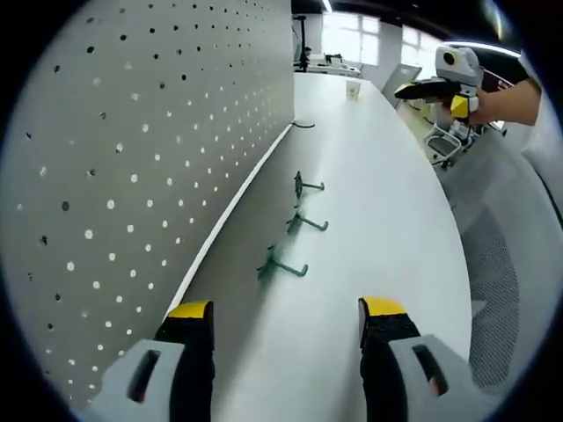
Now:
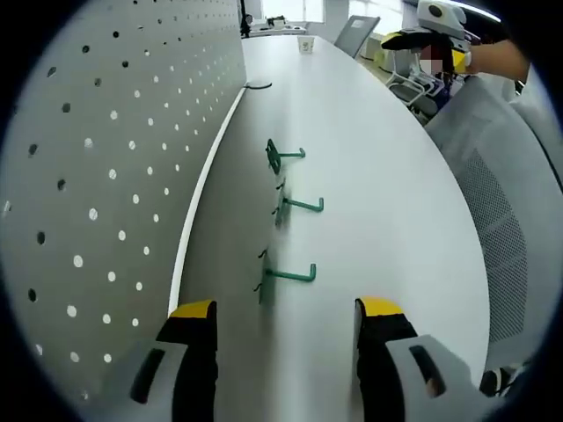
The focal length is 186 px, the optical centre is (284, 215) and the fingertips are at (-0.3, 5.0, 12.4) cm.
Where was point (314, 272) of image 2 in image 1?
[305, 271]
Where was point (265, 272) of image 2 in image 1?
[269, 259]
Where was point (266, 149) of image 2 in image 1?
[294, 178]
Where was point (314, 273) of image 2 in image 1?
[305, 271]
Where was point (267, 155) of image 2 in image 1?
[295, 183]
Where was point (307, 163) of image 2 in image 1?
[325, 195]
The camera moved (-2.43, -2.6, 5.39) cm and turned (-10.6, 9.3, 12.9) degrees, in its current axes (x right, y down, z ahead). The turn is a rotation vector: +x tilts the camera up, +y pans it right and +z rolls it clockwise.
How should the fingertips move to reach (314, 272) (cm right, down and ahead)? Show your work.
In image 1: (305, 271)
Lens distortion: small
Without the rotation = (305, 271) rotated by (10.6, -9.3, -12.9) degrees = (282, 232)
Shift in y = 232 - 272 = -40 px
Pixels from centre = 232 - 215 = 17 px
Depth = (focal length * move down - pixels from centre * move ahead) / shift = (186 * (-2.6) - 17 * 5.39) / (-40) = (-483.6 - 91.63) / (-40) = -575.23 / (-40) = 14.4 cm
Right of the camera ≈ 2.4 cm
Down from the camera ≈ 4.7 cm
From the fingertips = (right, down, depth) - fingertips = (2.4, 4.7, 14.4) - (-0.3, 5.0, 12.4) = (2.7, -0.3, 2.0) cm
If I closed now, would that point be between the fingertips? no
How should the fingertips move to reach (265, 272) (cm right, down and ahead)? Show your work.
In image 1: (269, 259)
Lens distortion: small
Without the rotation = (269, 259) rotated by (10.6, -9.3, -12.9) degrees = (245, 230)
Shift in y = 230 - 272 = -42 px
Pixels from centre = 230 - 215 = 15 px
Depth = (focal length * move down - pixels from centre * move ahead) / shift = (186 * (-2.6) - 15 * 5.39) / (-42) = (-483.6 - 80.85) / (-42) = -564.45 / (-42) = 13.4 cm
Right of the camera ≈ -1.5 cm
Down from the camera ≈ 4.3 cm
From the fingertips = (right, down, depth) - fingertips = (-1.5, 4.3, 13.4) - (-0.3, 5.0, 12.4) = (-1.2, -0.7, 1.0) cm
If I closed now, would that point be between the fingertips? maybe
